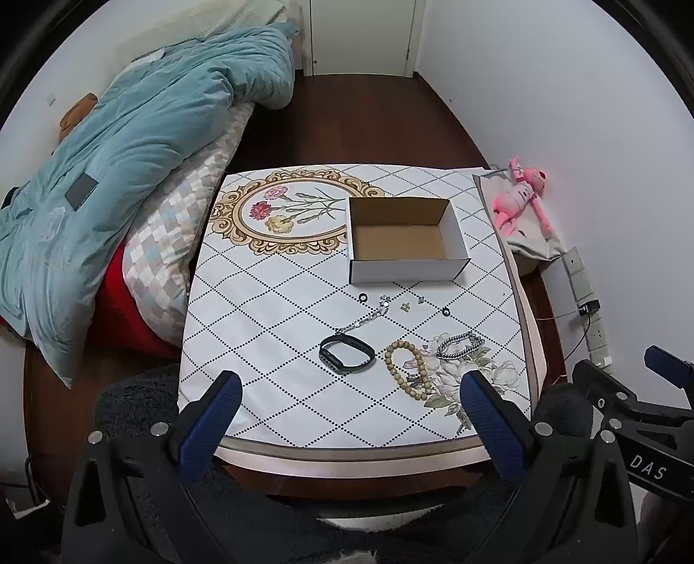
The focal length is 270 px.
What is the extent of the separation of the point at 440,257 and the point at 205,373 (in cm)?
42.8

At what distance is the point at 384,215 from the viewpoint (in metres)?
0.45

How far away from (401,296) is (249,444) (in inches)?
12.63

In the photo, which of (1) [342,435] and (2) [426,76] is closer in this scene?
(1) [342,435]

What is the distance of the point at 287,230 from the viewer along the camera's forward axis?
1.500 feet

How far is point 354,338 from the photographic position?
36.6 cm

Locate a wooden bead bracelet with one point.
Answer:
(408, 369)

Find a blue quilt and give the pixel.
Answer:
[130, 152]

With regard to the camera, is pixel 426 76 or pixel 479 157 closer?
pixel 479 157

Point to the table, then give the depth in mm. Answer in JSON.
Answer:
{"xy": [260, 330], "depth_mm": 382}

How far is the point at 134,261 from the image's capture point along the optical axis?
14.68 inches

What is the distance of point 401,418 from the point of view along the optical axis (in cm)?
33.9

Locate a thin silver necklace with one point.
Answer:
(369, 316)

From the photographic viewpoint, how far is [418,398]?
1.140 feet

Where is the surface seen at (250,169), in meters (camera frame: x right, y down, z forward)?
(-0.490, -0.614, 1.144)

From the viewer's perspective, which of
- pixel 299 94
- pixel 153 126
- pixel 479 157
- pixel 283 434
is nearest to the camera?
pixel 283 434

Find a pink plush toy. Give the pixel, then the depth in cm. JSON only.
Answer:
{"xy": [523, 198], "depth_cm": 76.8}

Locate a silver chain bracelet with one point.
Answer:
[461, 345]

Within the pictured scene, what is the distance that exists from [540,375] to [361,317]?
1.104ft

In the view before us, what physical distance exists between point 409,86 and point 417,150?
0.99m

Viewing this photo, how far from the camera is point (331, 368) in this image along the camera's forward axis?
365mm

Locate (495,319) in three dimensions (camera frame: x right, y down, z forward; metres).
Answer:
(0.246, 0.043, 0.401)

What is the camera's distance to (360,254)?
0.44m
